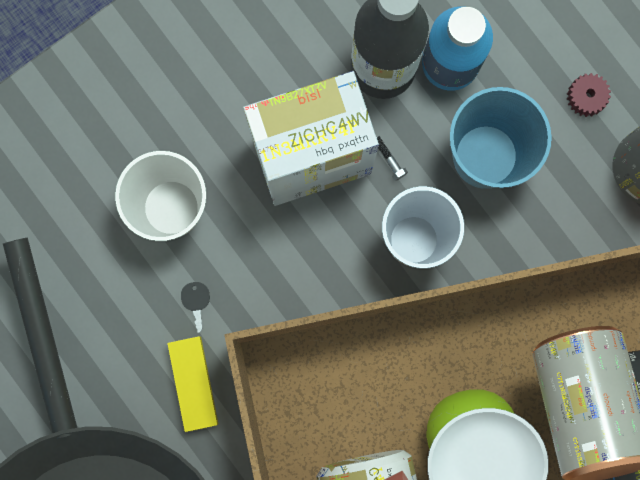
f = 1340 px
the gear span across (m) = 0.035
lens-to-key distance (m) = 1.196
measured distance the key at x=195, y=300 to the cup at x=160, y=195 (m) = 0.100
